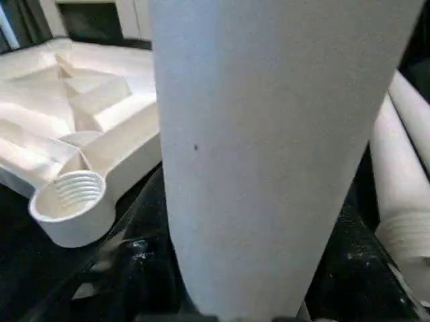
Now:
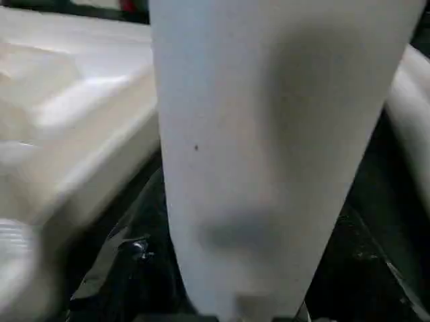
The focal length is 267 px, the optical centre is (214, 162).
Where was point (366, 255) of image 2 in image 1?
on the gripper
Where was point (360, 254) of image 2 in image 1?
on the gripper
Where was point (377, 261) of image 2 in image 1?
on the gripper
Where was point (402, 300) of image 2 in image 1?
on the gripper
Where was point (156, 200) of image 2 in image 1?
on the gripper
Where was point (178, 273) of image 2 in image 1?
on the gripper
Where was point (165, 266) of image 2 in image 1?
on the gripper
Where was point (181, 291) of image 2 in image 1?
on the gripper
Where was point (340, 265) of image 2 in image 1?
on the gripper
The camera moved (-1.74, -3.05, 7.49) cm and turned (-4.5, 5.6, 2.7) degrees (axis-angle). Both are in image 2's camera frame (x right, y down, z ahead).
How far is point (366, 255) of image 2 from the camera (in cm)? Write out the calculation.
Match in image 1: it moves with the camera, so can't triangulate
Depth by eye ≈ 6.2 cm
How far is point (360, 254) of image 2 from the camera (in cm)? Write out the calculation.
Match in image 1: it moves with the camera, so can't triangulate
Depth by eye ≈ 6.3 cm
